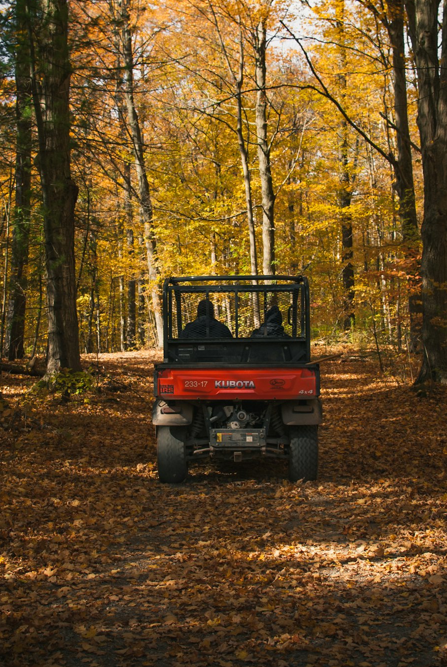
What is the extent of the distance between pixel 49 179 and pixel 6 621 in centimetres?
925

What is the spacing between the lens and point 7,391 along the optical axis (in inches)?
456

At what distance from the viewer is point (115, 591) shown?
4431 millimetres

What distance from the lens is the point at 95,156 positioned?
534 inches

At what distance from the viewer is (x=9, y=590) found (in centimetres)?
438

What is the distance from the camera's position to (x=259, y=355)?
8044 mm

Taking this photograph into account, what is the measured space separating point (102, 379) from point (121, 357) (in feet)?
22.4

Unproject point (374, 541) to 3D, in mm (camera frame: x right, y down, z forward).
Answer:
(1189, 1641, 5258)

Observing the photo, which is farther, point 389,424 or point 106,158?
point 106,158

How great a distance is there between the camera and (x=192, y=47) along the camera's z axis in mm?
21704

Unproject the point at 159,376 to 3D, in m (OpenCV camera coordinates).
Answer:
(-0.69, 0.46, 7.17)

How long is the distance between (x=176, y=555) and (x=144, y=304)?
2865 centimetres

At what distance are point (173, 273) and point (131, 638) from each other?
73.8 feet

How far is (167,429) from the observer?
24.0 ft

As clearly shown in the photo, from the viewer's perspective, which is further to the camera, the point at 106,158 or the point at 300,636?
the point at 106,158

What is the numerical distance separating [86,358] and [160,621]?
1467 cm

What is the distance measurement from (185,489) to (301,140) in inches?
572

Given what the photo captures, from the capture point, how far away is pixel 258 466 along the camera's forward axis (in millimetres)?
8516

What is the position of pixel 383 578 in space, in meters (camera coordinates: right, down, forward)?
(1.08, 1.65, 4.50)

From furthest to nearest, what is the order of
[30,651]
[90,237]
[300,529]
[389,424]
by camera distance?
[90,237], [389,424], [300,529], [30,651]

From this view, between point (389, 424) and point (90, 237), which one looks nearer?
point (389, 424)

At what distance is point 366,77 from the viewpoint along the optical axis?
20130 mm

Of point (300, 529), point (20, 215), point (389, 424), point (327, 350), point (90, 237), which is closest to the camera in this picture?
point (300, 529)
